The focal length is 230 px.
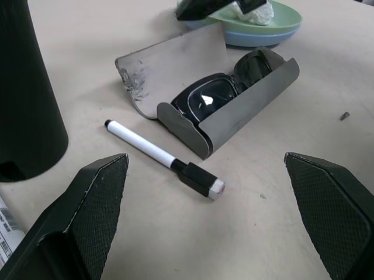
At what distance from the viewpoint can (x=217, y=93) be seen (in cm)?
20.2

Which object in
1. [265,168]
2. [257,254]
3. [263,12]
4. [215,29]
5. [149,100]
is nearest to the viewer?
[257,254]

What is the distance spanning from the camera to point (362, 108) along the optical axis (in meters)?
0.247

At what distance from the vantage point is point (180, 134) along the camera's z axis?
18.9 cm

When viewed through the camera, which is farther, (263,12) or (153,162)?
(263,12)

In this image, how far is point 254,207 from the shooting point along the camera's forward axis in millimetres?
155

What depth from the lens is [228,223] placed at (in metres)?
0.146

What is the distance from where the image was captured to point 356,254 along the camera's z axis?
60 mm

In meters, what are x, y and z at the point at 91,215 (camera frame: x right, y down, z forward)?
(-0.028, 0.022, 0.068)

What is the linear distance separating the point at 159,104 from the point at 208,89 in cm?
4.4

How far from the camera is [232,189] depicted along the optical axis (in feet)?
0.537

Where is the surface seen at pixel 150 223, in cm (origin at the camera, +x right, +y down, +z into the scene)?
(-2.3, 5.2, 14.2)

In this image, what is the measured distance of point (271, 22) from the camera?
37.9 centimetres

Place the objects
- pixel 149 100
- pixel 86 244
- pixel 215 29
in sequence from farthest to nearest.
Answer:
pixel 215 29, pixel 149 100, pixel 86 244

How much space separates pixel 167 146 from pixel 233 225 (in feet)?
0.262

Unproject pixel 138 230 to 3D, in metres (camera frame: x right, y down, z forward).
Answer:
(-0.029, 0.055, 0.139)

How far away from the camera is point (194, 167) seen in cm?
16.2

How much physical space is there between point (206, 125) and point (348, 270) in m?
0.127

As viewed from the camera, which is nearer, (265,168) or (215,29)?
(265,168)

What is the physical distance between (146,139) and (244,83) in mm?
112

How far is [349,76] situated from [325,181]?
0.962 ft

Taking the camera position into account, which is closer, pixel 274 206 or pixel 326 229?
pixel 326 229

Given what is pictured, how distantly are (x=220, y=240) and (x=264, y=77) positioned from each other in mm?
158
